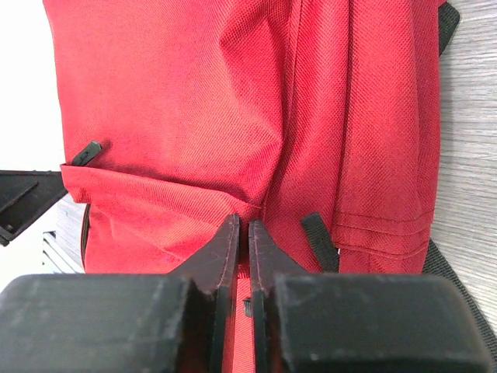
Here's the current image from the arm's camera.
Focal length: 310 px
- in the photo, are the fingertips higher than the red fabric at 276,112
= No
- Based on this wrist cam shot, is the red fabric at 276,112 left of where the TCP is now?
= No
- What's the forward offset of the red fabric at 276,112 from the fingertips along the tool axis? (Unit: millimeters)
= 35
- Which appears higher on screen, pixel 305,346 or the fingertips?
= The fingertips
